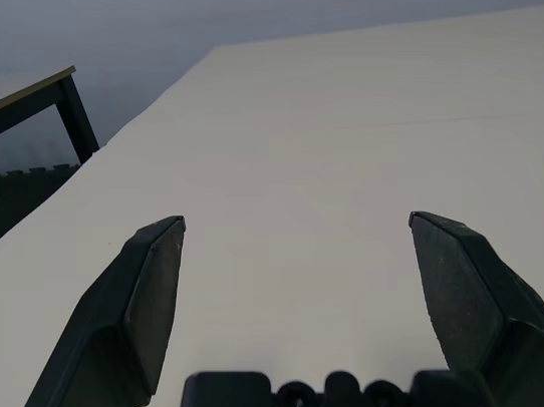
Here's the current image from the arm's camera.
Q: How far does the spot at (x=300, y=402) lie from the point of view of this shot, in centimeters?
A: Around 6.1 centimeters.
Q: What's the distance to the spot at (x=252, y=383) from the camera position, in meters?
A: Looks like 0.061 meters.
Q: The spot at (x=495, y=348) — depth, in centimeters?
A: Close to 8.0 centimeters.
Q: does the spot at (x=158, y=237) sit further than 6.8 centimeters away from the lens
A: yes
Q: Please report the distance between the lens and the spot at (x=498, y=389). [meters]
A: Depth: 0.081 meters.
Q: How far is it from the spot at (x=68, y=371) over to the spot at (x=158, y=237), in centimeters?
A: About 4.3 centimeters.
